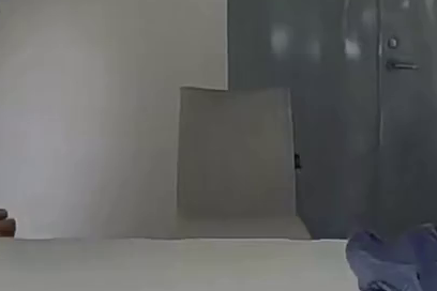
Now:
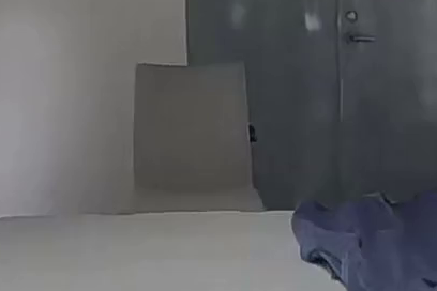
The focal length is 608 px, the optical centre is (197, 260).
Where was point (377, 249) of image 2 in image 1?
[436, 282]
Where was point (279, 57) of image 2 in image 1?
[320, 83]
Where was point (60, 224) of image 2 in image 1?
[108, 247]
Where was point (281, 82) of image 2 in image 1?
[321, 109]
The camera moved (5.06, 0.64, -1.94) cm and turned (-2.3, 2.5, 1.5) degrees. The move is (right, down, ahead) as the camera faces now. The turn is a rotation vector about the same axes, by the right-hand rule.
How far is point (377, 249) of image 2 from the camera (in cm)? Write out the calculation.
Match in image 1: (436, 282)
Lens distortion: too large to triangulate
Depth by eye: about 93.2 cm
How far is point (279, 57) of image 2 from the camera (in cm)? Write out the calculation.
Match in image 1: (320, 83)
Lens distortion: too large to triangulate
Depth by eye: about 272.1 cm
